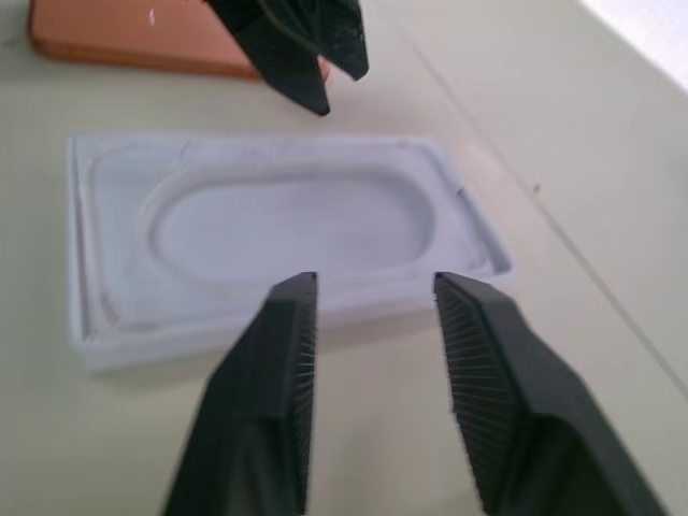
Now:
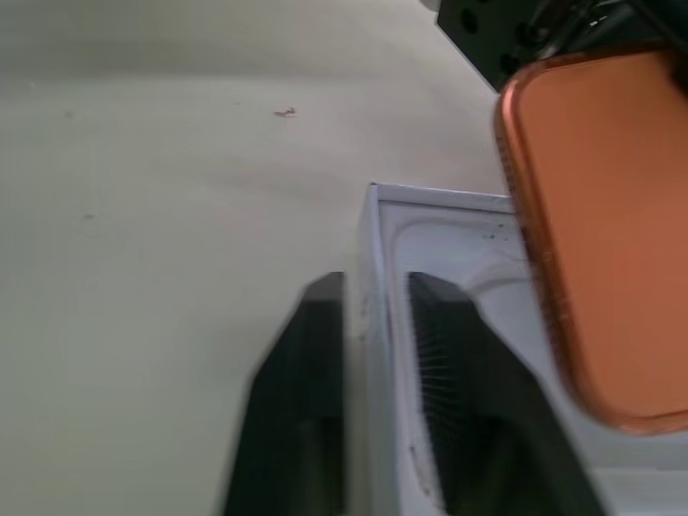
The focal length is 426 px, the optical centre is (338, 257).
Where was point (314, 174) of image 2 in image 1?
[54, 95]
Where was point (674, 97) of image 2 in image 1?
out of view
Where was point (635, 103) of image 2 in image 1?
out of view
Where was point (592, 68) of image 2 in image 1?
out of view
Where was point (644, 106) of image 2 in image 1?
out of view
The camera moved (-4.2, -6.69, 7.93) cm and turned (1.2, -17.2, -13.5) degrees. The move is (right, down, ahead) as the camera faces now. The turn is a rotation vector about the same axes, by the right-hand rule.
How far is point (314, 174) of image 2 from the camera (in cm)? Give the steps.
In image 1: (54, 95)
Lens distortion: small
Corrected for the turn = (54, 95) rotated by (-1.2, 17.2, 13.5) degrees = (249, 84)
Parallax in y = 84 − 174 = -90 px
Pixels from centre = 84 − 257 = -173 px
Depth = (focal length × move down − pixels from centre × move ahead) / parallax = (426 × (-6.69) − (-173) × 7.93) / (-90) = (-2849.94 − (-1371.89)) / (-90) = -1478.05 / (-90) = 16.4 cm
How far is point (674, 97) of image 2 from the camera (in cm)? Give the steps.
In image 1: out of view, so can't triangulate
Depth ≈ 8.5 cm
